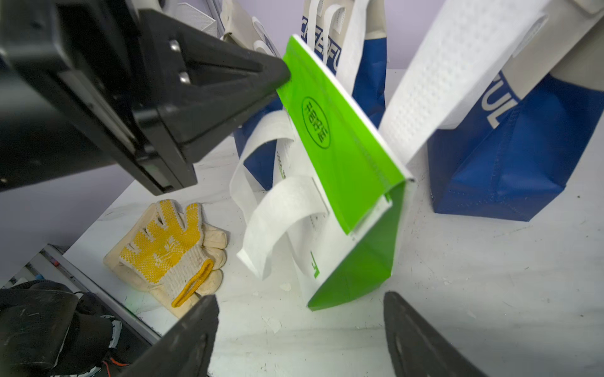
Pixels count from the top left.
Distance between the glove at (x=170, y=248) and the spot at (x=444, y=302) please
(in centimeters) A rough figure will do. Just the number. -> 42
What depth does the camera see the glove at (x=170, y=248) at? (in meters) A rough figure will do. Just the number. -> 0.37
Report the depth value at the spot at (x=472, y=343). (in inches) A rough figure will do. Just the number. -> 9
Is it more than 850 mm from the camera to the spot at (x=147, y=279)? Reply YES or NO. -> NO
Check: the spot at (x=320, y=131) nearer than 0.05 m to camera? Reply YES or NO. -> NO
